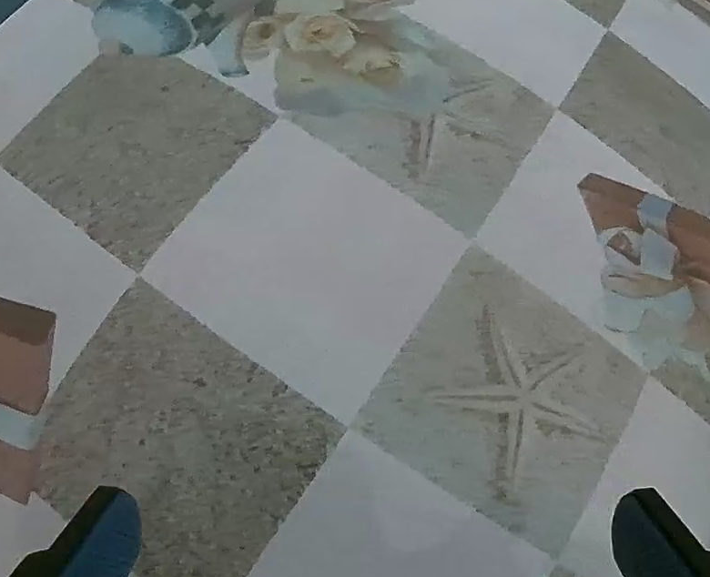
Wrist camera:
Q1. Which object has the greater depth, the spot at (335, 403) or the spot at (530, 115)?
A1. The spot at (530, 115)

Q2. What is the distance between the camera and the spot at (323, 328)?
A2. 138mm

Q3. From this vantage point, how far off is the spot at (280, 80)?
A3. 160mm

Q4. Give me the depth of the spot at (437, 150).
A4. 159mm

